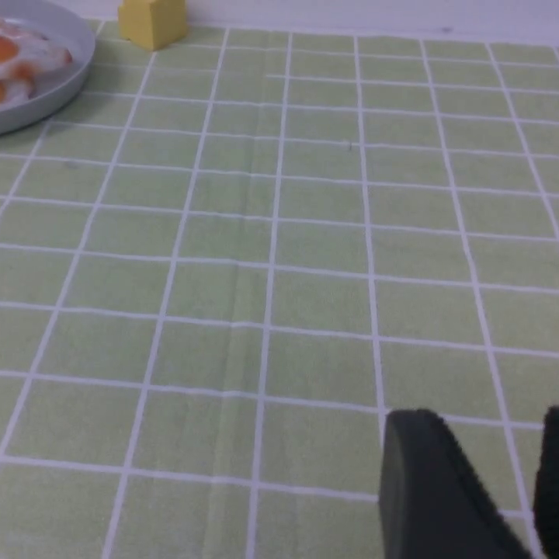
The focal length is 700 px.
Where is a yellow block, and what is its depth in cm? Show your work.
Pixel: (164, 28)
Edges: (119, 25), (186, 25)
Apparent size = 186 - 119 = 67 px
Physical size ≈ 4.9 cm
Depth = focal length · physical size / apparent size = 700 · 4.9 / 67 = 51.2 cm
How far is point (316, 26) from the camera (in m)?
0.53
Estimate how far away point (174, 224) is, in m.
0.36
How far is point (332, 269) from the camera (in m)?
0.34
